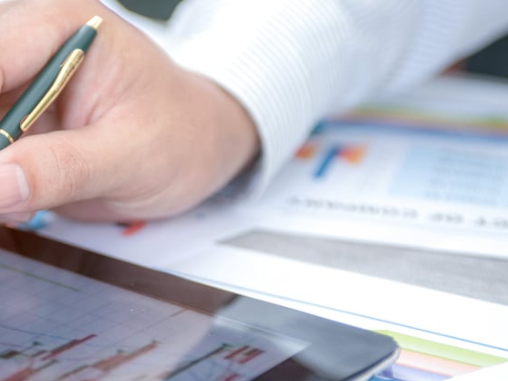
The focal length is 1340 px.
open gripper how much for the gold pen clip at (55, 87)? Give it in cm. 0.4 cm
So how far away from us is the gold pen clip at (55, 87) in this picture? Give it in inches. 17.6 in
